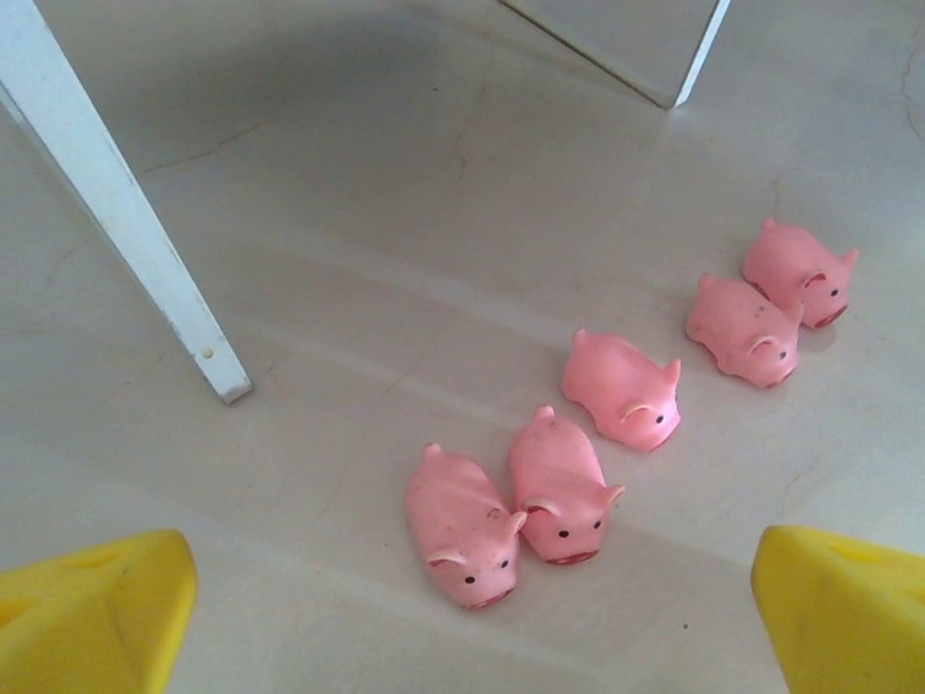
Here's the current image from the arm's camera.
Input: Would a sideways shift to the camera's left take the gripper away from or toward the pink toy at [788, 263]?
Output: away from
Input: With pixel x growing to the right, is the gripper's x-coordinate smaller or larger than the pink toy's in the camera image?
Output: smaller
